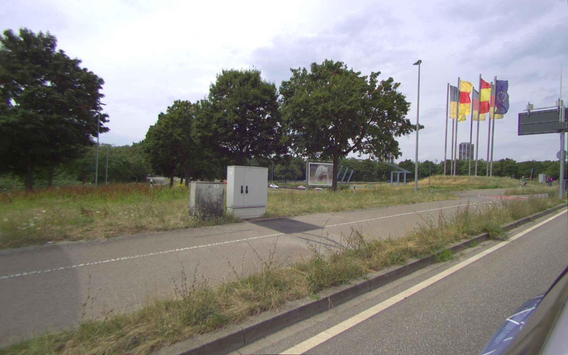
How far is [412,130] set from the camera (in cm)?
2739

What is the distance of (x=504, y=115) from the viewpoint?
5692 cm

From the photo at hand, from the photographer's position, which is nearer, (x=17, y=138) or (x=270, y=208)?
(x=270, y=208)

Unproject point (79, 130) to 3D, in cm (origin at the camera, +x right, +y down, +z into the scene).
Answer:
(-1953, -413, 2855)

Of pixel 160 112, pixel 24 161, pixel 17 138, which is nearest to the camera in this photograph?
pixel 17 138

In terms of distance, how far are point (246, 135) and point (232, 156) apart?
2.70 metres

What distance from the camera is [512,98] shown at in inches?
2112

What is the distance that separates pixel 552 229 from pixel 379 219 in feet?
16.1

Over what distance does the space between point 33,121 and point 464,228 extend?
97.7 feet

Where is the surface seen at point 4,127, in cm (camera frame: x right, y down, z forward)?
(-2082, -335, 2215)

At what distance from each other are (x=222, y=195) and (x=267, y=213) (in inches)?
60.8

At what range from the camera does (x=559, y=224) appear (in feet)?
30.8

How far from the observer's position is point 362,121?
2414 cm

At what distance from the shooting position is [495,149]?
183 feet

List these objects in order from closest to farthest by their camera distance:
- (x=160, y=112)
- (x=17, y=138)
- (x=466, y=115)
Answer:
1. (x=17, y=138)
2. (x=160, y=112)
3. (x=466, y=115)

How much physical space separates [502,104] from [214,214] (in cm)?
6581

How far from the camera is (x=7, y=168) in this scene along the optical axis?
26.5 metres

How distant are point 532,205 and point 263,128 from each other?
23455 millimetres

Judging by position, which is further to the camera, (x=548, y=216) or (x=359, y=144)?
(x=359, y=144)

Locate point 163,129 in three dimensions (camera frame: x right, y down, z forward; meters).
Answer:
(-14.57, -5.37, 36.64)

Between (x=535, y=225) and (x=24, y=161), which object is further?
(x=24, y=161)

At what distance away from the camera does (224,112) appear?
30619mm

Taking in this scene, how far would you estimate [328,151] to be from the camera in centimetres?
2996
